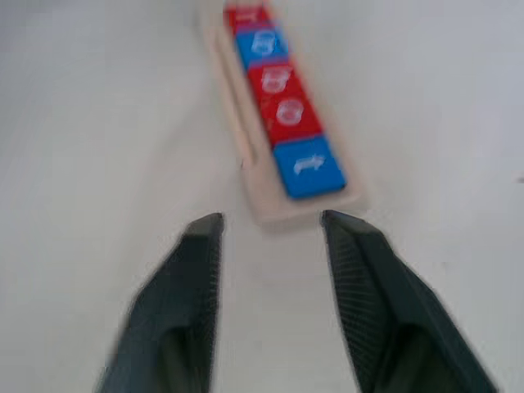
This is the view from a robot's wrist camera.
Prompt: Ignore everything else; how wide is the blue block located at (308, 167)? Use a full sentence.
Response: The real-world width of the blue block located at (308, 167) is close to 2.9 cm.

